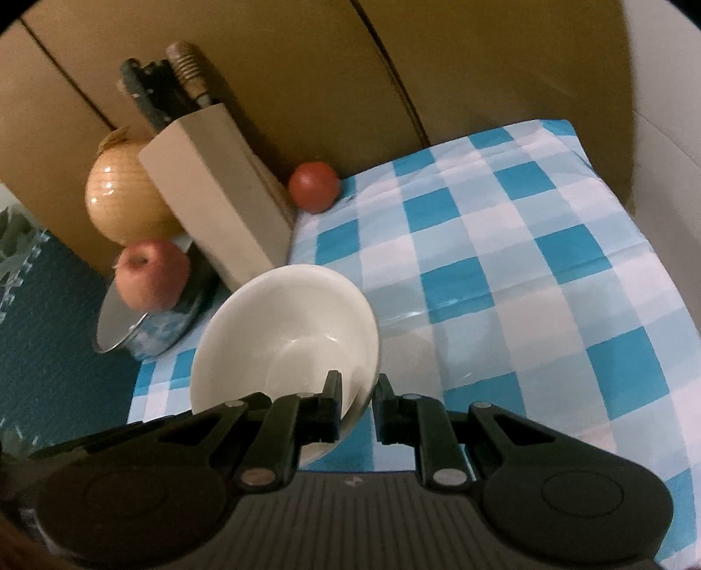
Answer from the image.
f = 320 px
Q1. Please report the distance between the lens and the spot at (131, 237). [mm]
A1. Somewhere near 334 mm.

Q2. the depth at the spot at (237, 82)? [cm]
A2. I'd say 32.6 cm.

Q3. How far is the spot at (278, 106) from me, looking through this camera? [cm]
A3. 35.9 cm from the camera.

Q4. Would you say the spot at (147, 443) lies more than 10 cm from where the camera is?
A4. no

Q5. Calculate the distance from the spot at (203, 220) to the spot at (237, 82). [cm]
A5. roughly 19.0 cm

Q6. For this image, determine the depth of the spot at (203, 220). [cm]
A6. Around 32.1 cm.

